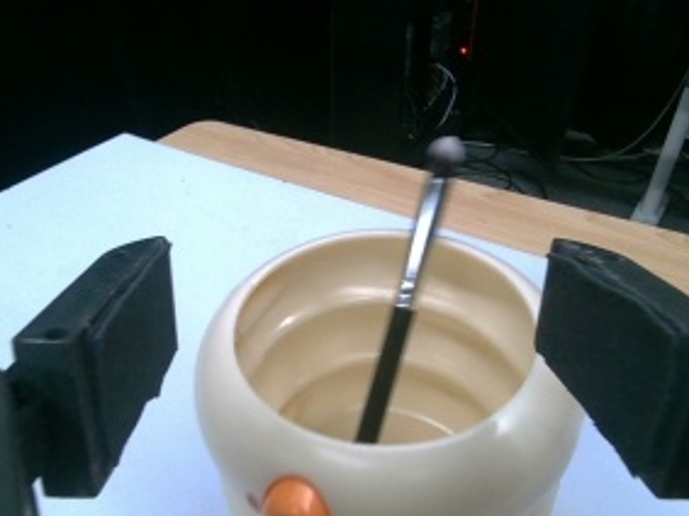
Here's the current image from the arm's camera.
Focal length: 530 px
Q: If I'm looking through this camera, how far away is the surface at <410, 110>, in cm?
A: Approximately 175.2 cm.
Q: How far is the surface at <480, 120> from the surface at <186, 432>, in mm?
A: I get 1813 mm.
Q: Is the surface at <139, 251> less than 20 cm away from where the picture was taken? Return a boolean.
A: true
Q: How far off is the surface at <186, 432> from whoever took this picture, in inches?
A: I'd estimate 9.1 in.
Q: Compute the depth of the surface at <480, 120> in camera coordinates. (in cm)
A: Roughly 186.9 cm from the viewpoint.
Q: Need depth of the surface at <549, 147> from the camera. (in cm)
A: About 153.0 cm from the camera.
